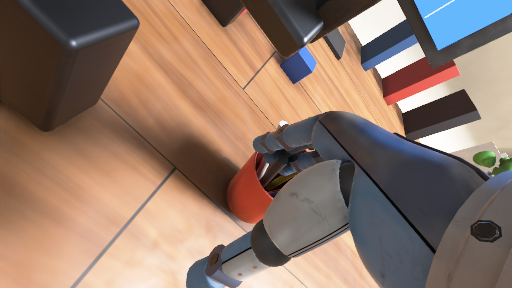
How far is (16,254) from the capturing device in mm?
147

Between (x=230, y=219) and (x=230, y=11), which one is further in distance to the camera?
(x=230, y=11)

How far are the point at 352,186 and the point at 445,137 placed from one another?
2.871 metres

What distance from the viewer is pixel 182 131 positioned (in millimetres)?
265

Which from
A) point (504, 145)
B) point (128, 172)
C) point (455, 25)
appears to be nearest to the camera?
point (128, 172)

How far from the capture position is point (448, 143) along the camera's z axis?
7.601 feet

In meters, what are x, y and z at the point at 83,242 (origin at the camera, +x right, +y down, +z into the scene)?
(-0.126, 0.072, 0.172)

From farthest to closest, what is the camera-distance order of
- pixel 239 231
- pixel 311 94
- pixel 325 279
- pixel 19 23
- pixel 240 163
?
pixel 311 94, pixel 325 279, pixel 240 163, pixel 239 231, pixel 19 23

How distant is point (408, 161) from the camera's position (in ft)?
0.210

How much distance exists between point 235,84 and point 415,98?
2372 millimetres

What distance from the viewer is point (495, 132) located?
6.915 feet

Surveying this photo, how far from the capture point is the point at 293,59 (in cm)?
46.5

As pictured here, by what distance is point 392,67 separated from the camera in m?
2.074

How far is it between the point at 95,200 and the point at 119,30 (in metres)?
0.132

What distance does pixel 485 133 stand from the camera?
7.027ft

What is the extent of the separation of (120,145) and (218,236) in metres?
0.133

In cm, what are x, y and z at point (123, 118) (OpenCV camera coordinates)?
(-12.6, -2.4, 22.3)

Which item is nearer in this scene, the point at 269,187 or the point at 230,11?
the point at 269,187

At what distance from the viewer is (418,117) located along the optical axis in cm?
119.4

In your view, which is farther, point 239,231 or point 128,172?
point 239,231

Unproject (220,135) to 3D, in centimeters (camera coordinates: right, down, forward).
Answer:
(-4.6, -1.1, 30.3)

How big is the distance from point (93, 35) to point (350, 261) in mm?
466

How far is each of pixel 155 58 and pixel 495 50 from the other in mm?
2498
